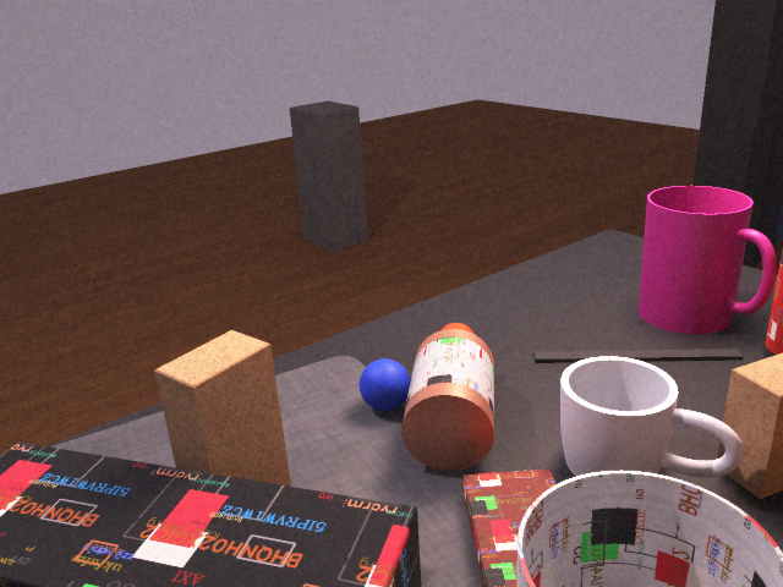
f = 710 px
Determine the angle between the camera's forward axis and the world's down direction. 66 deg
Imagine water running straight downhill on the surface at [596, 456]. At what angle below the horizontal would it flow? 85 deg
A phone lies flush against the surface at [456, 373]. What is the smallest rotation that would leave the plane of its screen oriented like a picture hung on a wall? 79 deg
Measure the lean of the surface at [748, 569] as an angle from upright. 1 deg
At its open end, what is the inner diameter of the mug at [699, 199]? 8 cm
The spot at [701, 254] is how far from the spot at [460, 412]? 28 cm
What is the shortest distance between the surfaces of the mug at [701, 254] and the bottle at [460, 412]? 18 cm
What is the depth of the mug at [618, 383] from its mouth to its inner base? 6 cm
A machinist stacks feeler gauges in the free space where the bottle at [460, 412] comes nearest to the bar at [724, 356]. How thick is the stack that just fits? 6 cm
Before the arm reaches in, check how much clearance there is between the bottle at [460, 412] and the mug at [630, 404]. 4 cm
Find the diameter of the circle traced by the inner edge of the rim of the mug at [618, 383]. 6 cm
